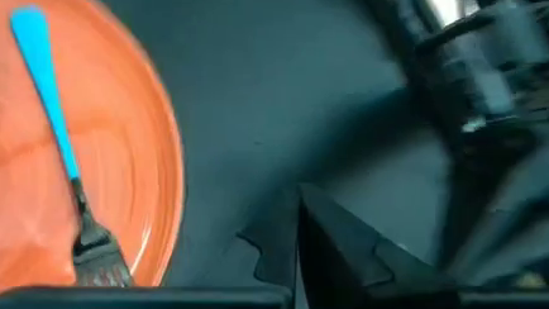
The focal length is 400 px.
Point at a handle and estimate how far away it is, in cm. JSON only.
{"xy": [29, 25], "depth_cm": 25.1}
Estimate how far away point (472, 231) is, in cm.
18.1
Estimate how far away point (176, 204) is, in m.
0.248
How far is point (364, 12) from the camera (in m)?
0.420
